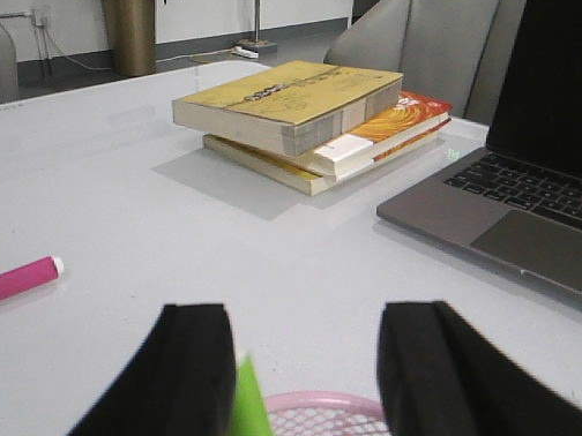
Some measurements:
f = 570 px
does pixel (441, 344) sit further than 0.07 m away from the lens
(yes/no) Yes.
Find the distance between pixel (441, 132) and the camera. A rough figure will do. 0.66 m or so.
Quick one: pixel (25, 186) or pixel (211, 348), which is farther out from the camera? Pixel (25, 186) lies farther out.
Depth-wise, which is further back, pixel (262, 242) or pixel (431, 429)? Farther: pixel (262, 242)
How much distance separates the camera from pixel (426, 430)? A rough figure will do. 0.08 m from the camera.
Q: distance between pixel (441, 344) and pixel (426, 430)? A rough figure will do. 0.02 m or so.
